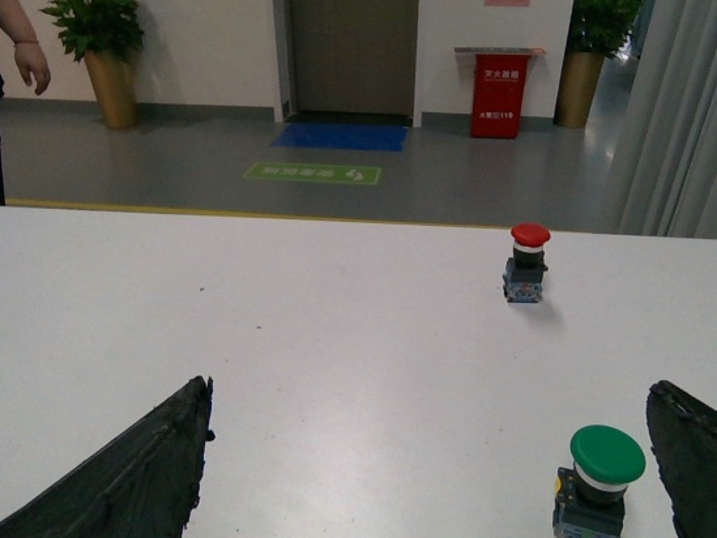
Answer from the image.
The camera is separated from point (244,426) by 0.384 meters.
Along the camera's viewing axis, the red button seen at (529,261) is 0.495 meters out.
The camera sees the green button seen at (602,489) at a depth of 0.241 meters.
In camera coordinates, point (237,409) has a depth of 0.399 meters.
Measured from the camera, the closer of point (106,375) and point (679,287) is point (106,375).
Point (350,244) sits 0.629 meters from the camera.
